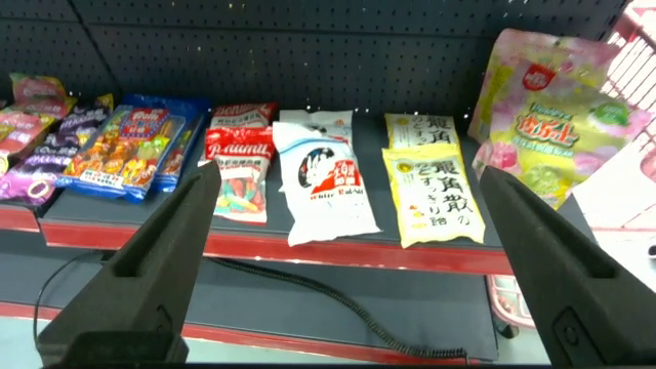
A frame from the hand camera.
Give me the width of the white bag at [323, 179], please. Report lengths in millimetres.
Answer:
About 121 mm.
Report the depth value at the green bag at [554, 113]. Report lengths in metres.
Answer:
Its depth is about 0.453 m.
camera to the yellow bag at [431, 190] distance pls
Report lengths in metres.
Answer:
Looks like 0.531 m.
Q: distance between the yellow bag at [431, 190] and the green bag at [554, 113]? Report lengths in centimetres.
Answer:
Somewhere around 19.2 cm.
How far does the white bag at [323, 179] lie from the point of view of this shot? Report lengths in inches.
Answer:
20.3 in.
